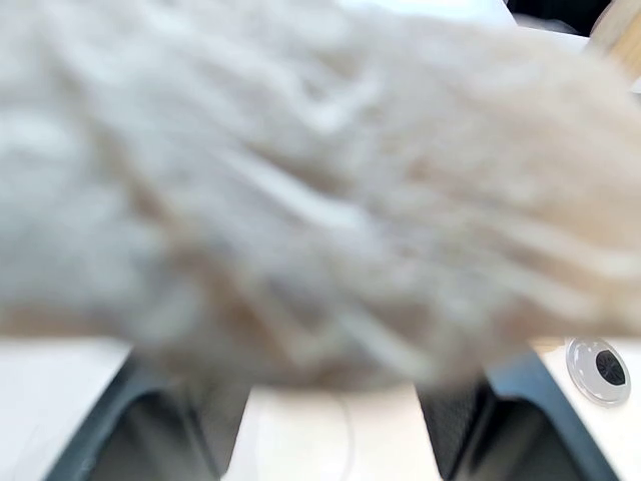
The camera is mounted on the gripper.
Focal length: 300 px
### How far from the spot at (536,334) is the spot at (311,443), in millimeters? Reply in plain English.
~180 millimetres

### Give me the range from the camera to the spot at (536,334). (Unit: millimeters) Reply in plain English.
I'd say 65 millimetres.

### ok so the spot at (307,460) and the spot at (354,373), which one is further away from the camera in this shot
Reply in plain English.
The spot at (307,460), by depth.

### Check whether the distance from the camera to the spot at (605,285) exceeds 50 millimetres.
yes

